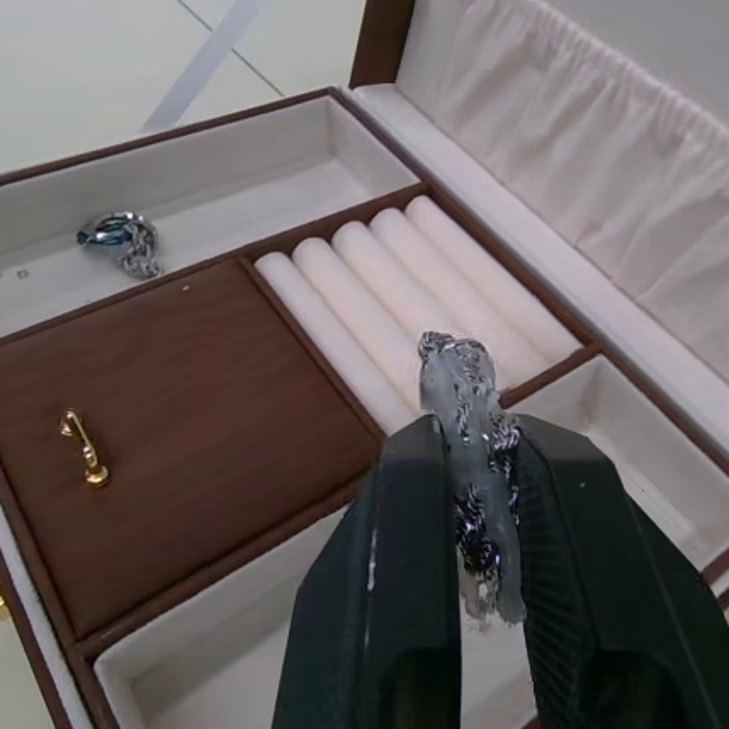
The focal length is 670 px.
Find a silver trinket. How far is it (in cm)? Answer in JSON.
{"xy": [463, 420], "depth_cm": 9.5}
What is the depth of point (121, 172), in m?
0.237
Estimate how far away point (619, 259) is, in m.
0.219
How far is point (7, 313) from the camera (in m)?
0.211
